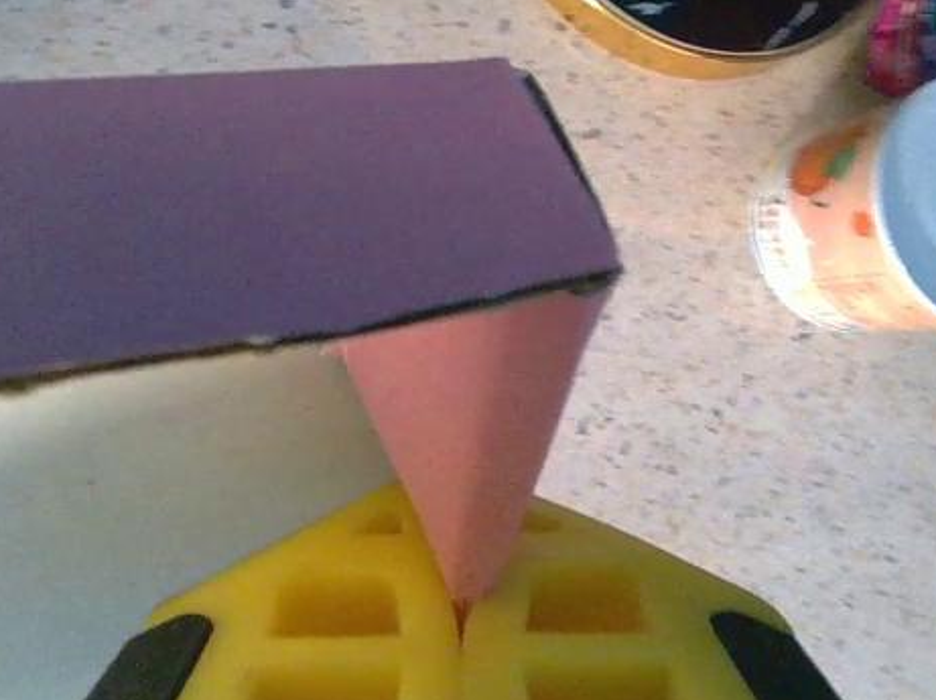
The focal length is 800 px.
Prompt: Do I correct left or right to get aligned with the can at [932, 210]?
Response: Right.

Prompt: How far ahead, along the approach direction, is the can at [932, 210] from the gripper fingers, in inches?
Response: 5.3 inches in the pointing direction.

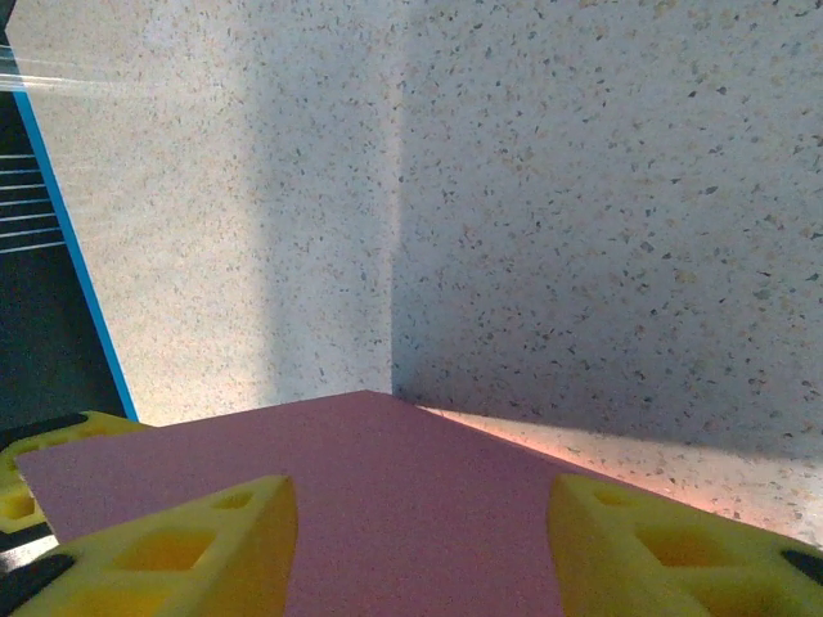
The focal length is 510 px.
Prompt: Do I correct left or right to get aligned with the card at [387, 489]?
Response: Left.

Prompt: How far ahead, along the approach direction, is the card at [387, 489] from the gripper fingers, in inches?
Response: 2.4 inches in the pointing direction.

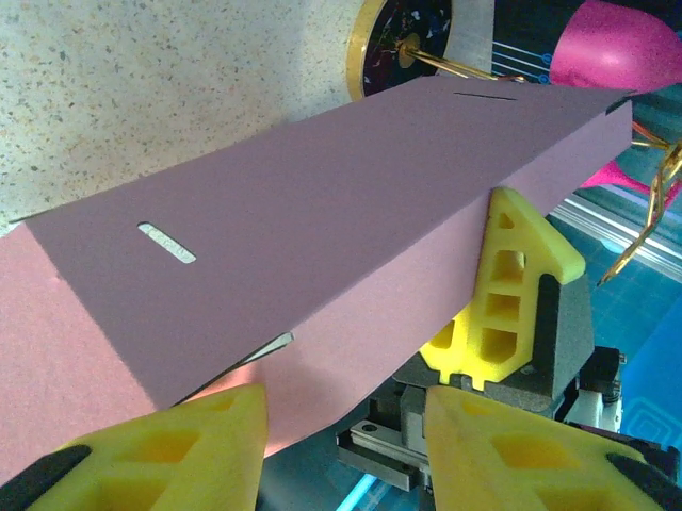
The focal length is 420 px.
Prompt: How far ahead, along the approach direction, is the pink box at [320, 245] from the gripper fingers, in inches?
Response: 1.4 inches in the pointing direction.

